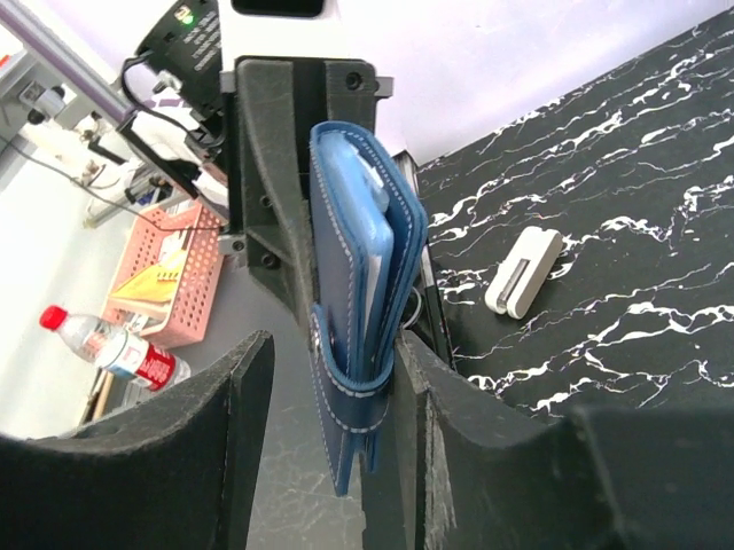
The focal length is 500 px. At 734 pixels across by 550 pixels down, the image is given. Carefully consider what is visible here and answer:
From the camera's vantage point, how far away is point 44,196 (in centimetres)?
238.7

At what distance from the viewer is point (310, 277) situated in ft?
0.62

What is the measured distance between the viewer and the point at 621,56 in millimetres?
662

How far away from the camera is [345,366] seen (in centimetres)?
14.3

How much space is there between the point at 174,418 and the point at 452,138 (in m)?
0.74

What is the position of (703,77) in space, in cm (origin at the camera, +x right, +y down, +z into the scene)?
(38.3, -22.5, 57.1)

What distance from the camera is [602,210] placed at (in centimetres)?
54.1

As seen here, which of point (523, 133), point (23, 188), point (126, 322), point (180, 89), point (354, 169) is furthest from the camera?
point (23, 188)

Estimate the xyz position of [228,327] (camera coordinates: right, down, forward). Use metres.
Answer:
(-0.223, 0.084, 0.794)

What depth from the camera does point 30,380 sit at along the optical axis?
2076 mm

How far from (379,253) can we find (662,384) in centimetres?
38.9

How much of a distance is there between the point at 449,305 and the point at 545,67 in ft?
1.25

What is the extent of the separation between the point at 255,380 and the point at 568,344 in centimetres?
41.9

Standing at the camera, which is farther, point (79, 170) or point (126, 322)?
point (79, 170)

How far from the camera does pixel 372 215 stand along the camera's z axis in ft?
0.43

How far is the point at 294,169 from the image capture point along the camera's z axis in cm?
20.7

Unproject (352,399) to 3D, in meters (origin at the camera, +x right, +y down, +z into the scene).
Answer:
(-0.004, 0.036, 0.143)

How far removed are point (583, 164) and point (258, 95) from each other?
0.49 metres

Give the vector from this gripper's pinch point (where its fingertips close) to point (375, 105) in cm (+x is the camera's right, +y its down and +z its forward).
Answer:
(1.5, -9.4, 7.1)

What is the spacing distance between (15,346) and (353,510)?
2169 mm

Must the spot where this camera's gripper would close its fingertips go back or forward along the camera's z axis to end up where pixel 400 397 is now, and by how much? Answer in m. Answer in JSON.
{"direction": "back", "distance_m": 0.026}

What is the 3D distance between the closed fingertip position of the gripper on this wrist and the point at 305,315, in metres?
0.04

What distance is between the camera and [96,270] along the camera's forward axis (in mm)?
2463

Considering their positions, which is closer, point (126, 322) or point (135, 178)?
point (126, 322)

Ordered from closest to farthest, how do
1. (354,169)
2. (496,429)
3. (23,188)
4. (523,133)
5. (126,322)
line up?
(496,429) → (354,169) → (523,133) → (126,322) → (23,188)

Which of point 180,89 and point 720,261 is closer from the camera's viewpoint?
point 180,89

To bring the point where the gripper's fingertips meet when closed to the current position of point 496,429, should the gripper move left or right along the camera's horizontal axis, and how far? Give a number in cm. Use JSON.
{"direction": "right", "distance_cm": 3.0}
